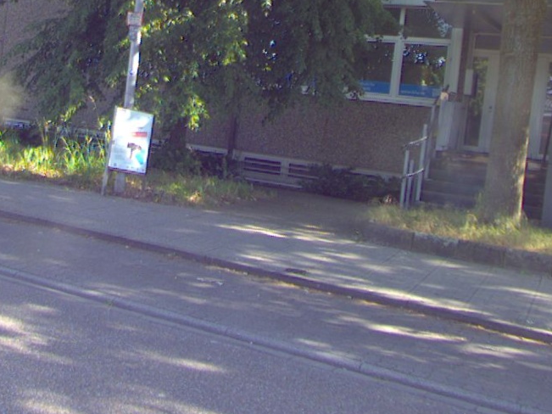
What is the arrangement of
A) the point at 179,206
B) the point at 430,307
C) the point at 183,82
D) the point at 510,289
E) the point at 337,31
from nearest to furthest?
1. the point at 430,307
2. the point at 510,289
3. the point at 179,206
4. the point at 183,82
5. the point at 337,31

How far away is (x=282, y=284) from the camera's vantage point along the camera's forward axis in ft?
27.7

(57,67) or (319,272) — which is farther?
(57,67)

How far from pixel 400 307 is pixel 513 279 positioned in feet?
7.80

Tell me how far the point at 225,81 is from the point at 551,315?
7.30m

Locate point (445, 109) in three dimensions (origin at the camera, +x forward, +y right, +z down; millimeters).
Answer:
(16314, 3018, -1757)

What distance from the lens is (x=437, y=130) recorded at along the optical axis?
56.8ft

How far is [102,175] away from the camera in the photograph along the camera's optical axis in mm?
12844

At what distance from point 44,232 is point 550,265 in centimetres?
567

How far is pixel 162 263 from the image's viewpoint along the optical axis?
849 centimetres

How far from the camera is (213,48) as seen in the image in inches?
543

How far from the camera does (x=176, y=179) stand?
47.7ft

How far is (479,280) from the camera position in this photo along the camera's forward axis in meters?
9.65

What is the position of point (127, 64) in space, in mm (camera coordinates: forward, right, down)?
(13476, -2405, -2227)

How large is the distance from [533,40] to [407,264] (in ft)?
10.8

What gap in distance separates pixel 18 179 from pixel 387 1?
8132 millimetres

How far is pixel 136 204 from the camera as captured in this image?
37.7ft

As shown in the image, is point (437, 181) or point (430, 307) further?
point (437, 181)

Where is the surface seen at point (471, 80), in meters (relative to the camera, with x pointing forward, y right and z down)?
(19.19, 4.09, -2.68)

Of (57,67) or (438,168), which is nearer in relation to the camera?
(57,67)

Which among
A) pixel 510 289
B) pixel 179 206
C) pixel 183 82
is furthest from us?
pixel 183 82

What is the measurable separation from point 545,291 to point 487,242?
120 cm

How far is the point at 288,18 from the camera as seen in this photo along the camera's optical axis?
1491 cm
